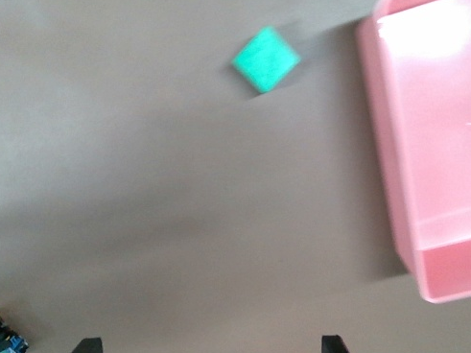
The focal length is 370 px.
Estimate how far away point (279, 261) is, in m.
0.509
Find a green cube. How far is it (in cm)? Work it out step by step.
Pixel: (268, 59)
Opposite edges: (247, 79), (285, 41)
Size in pixels = sqrt((285 - 247)^2 + (79 - 41)^2) = 54 px
Physical size ≈ 5.4 cm
Distance from the camera = focal length * physical size / size in pixels = 370 * 5.4 / 54 = 37.0 cm
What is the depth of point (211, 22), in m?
0.416
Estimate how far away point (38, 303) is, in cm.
54.5
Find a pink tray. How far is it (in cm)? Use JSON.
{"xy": [451, 43], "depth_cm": 41.2}
